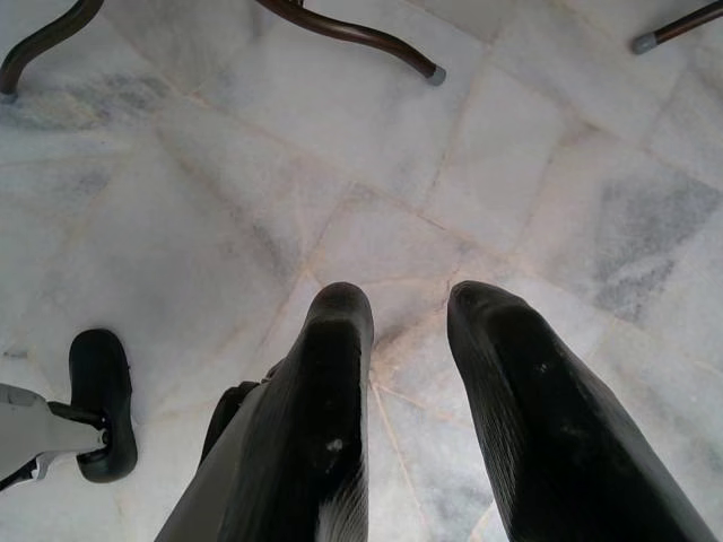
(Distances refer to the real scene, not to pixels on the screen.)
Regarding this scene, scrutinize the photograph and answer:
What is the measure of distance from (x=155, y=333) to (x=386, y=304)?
32.7 cm

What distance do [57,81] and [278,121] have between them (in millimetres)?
332

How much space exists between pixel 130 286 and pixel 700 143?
885mm

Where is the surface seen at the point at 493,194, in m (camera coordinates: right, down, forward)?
(0.193, -0.108, 0.678)

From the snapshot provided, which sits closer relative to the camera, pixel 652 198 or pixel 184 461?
pixel 184 461

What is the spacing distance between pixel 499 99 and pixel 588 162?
0.542 ft

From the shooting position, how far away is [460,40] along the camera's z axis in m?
0.707

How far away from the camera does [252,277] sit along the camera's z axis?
2.120ft

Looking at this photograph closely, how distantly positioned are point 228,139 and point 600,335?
0.618 metres

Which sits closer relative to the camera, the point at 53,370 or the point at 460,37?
the point at 53,370

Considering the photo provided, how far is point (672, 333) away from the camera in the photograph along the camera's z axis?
667mm

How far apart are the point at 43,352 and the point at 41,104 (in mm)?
361

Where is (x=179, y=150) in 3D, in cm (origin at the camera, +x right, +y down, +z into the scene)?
(-27.2, -17.1, 66.3)

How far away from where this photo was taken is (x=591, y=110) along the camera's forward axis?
70.3cm

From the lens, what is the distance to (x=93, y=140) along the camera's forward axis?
2.159 ft

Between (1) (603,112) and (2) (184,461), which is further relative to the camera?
(1) (603,112)

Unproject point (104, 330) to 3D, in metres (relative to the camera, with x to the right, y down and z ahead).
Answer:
(-0.360, 0.088, 0.626)

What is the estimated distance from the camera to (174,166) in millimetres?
660

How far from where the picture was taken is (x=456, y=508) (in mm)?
623

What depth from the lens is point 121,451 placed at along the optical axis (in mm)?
586

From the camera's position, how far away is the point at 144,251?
25.30 inches
